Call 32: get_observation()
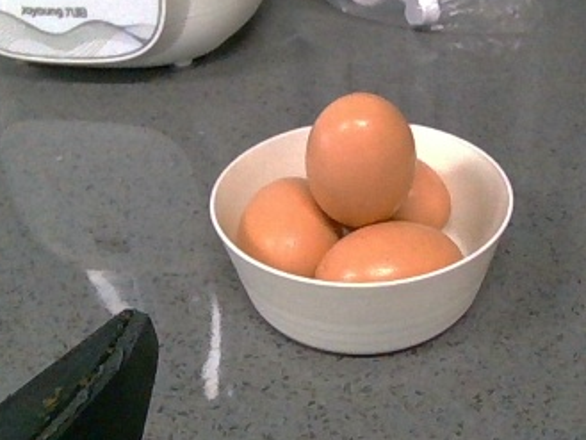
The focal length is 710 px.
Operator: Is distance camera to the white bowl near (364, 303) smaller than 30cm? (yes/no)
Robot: yes
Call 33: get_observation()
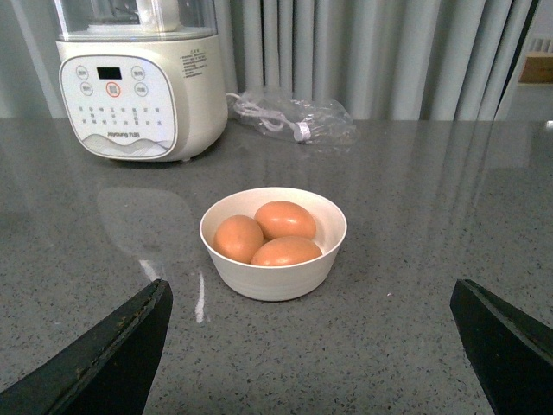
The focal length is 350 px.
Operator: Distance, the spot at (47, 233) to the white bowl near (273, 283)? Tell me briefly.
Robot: Straight line: 26.0cm.
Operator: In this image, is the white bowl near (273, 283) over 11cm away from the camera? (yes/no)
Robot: yes
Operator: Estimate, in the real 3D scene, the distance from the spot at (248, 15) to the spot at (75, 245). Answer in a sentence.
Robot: They're about 49.5cm apart.
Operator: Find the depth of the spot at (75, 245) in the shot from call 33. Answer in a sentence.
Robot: That's 33.2cm.
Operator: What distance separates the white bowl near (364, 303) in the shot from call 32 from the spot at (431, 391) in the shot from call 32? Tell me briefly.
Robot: Roughly 4.4cm.
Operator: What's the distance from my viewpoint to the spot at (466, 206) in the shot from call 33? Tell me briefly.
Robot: 39.0cm, roughly.
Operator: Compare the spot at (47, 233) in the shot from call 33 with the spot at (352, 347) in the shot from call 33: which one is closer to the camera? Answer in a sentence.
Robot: I'd say the spot at (352, 347) in the shot from call 33.
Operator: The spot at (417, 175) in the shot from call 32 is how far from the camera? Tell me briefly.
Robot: Estimated at 29.5cm.
